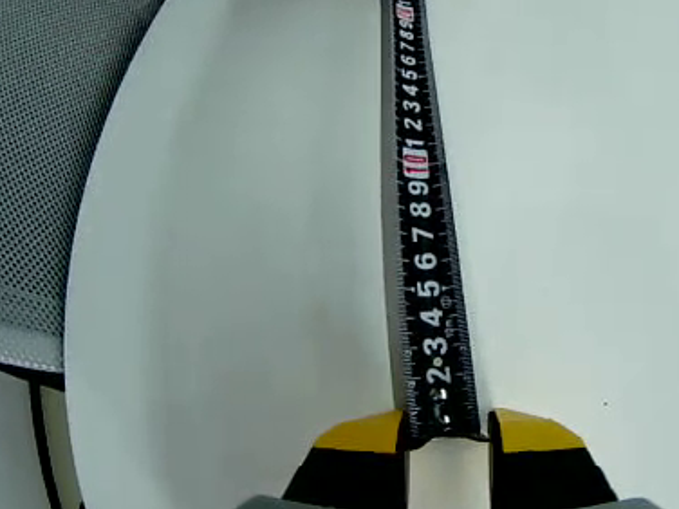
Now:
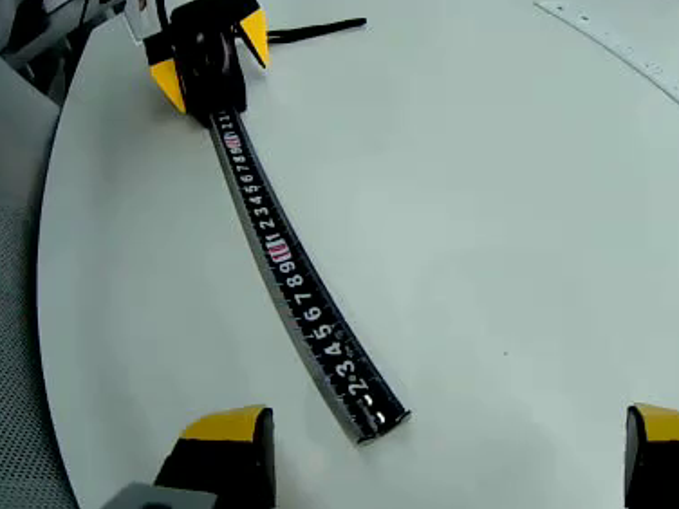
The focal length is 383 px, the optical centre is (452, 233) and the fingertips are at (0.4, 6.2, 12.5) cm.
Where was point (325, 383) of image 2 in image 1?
[402, 351]
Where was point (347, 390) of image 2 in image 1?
[424, 370]
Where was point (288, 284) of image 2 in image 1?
[410, 210]
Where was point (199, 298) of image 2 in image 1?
[293, 175]
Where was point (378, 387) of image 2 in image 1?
[462, 386]
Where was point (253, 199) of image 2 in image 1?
[407, 88]
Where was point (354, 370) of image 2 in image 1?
[444, 354]
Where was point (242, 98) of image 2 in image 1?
out of view
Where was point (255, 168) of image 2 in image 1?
[422, 53]
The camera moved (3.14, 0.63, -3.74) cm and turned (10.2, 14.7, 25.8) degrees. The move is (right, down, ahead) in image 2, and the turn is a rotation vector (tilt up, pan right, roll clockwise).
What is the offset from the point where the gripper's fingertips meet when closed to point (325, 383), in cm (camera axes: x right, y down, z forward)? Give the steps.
Same point in image 1: (402, 351)
Lens distortion: too large to triangulate
Depth by eye ≈ 14.6 cm
Right of the camera ≈ -5.3 cm
Down from the camera ≈ 6.3 cm
From the fingertips = (right, down, depth) - fingertips = (-5.3, 6.3, 14.6) - (0.4, 6.2, 12.5) = (-5.7, 0.1, 2.1) cm
Between the fingers? no
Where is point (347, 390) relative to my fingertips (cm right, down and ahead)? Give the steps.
Same point in image 1: (424, 370)
Lens distortion: too large to triangulate
Depth by eye ≈ 14.3 cm
Right of the camera ≈ -4.3 cm
Down from the camera ≈ 6.4 cm
From the fingertips = (right, down, depth) - fingertips = (-4.3, 6.4, 14.3) - (0.4, 6.2, 12.5) = (-4.7, 0.2, 1.8) cm
Between the fingers? no
